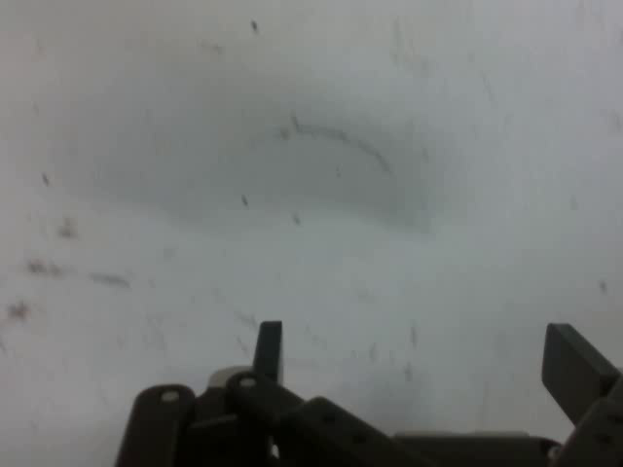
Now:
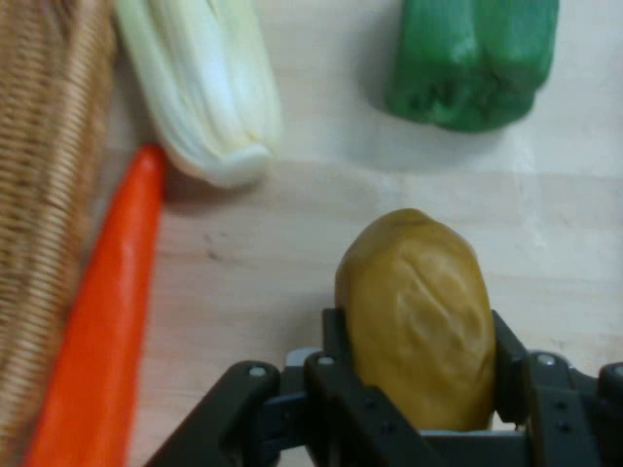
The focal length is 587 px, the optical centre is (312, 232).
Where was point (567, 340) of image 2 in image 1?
out of view
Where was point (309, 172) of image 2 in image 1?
out of view
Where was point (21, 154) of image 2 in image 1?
out of view
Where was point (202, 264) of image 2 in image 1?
out of view
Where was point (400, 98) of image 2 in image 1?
out of view
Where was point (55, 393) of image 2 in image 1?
out of view
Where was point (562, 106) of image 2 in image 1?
out of view
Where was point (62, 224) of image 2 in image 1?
out of view
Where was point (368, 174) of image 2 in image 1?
out of view
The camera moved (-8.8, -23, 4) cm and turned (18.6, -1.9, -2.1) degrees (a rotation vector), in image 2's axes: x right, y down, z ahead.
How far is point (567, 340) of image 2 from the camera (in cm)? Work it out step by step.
Same point in image 1: out of view, so can't triangulate
Depth by eye: about 26.0 cm
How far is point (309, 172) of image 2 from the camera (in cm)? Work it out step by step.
Same point in image 1: out of view, so can't triangulate
Depth by eye: about 27.5 cm
